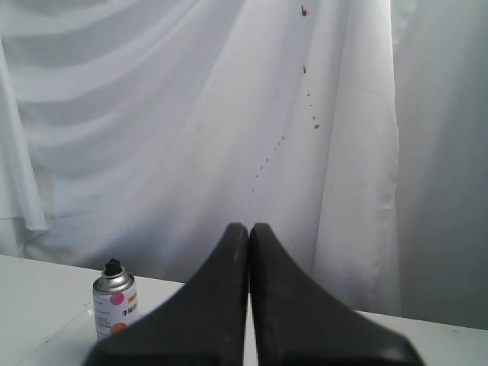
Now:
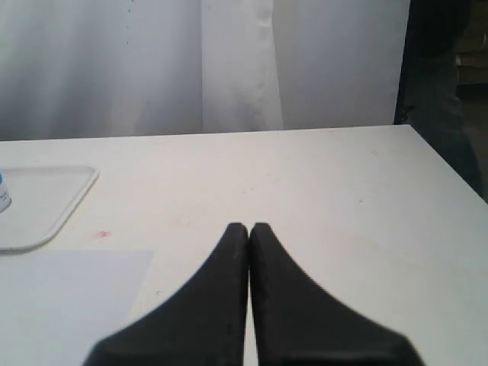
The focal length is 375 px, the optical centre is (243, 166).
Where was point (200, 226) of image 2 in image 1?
out of view
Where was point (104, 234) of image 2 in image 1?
out of view
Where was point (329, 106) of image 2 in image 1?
[453, 293]
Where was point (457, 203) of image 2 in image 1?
out of view
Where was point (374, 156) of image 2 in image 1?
out of view
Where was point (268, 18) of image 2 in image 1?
[391, 201]
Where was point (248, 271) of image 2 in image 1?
on the gripper
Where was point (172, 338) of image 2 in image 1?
on the gripper
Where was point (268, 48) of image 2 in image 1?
[388, 230]
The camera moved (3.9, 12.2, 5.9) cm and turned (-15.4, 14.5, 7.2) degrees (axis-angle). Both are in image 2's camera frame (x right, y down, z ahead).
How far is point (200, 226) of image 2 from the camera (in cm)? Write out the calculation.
Match in image 1: out of view, so can't triangulate
Estimated depth ≈ 44.9 cm
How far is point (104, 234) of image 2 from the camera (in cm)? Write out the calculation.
Match in image 1: out of view, so can't triangulate
Estimated depth ≈ 44.3 cm
